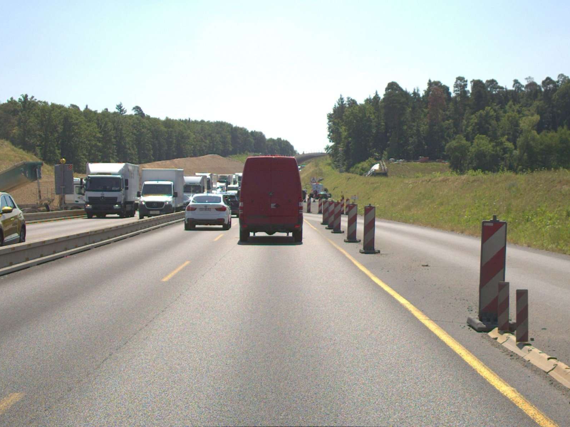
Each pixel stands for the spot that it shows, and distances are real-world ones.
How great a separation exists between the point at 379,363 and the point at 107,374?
2.49 m

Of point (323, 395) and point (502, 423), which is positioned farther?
point (323, 395)

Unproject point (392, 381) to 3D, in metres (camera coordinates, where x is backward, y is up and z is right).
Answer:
(-9.97, -1.36, 0.87)

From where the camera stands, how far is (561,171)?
2487 inches

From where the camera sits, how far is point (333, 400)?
901 centimetres

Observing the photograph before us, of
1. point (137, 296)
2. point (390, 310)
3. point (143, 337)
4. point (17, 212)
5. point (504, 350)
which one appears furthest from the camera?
point (17, 212)

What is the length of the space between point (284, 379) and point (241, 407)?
129 centimetres

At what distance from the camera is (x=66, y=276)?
21.9 meters

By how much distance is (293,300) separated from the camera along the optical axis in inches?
683

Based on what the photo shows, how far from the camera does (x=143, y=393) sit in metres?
9.38

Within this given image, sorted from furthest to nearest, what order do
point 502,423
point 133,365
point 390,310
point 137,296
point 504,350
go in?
point 137,296 > point 390,310 > point 504,350 > point 133,365 > point 502,423

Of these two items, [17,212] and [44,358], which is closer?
[44,358]

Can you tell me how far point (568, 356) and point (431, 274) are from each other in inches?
456

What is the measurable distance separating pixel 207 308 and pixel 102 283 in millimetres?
4474

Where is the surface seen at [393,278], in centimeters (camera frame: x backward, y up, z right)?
(-2183, -116, 194)

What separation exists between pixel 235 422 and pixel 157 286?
455 inches

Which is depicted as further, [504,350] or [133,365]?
[504,350]

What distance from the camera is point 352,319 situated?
1486cm

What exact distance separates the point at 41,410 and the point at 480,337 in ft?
19.1

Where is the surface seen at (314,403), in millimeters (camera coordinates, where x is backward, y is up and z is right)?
(-8882, -1375, 210)

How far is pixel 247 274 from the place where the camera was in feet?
74.4

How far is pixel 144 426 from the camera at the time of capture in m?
8.08

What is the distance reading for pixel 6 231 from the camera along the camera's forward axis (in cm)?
2713
